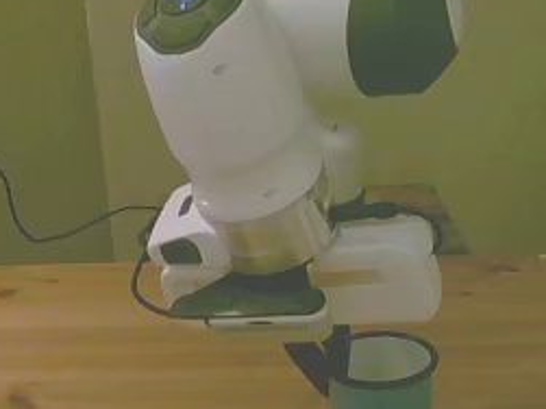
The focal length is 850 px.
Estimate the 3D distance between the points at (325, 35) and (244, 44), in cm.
7.8
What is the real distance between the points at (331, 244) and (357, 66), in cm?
11.3
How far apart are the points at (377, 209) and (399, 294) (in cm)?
6.4
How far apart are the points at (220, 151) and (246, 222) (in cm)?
5.5
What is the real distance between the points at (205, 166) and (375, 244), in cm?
12.5
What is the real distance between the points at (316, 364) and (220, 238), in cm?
16.6
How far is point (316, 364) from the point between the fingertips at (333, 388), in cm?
4.4
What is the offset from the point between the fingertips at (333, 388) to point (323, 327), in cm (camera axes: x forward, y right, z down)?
-7.0, -1.9, -5.0
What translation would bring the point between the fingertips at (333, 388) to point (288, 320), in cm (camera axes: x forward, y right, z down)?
-7.4, -4.5, -5.5
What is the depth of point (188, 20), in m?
0.459
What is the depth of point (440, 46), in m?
0.507
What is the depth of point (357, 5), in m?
0.499
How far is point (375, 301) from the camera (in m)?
0.584
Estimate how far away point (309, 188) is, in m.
0.531
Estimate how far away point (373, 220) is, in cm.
55.1
